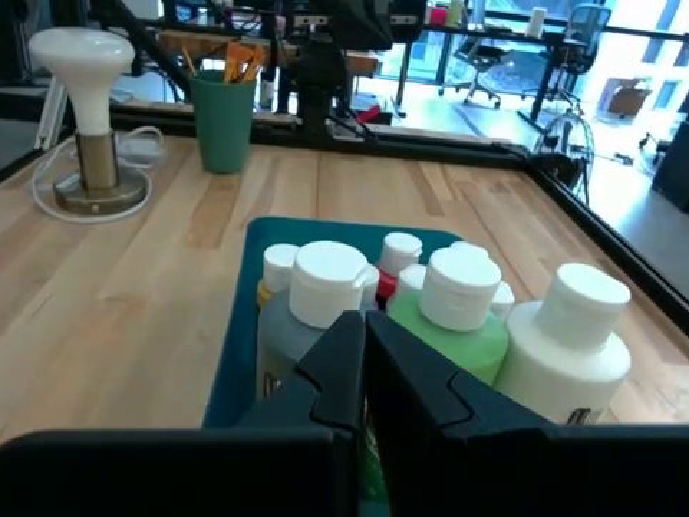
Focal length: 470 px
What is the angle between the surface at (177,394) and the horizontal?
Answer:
0°
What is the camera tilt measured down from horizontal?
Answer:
32°
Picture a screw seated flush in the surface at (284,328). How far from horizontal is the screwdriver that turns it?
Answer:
64°
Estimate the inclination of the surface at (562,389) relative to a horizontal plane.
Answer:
83°
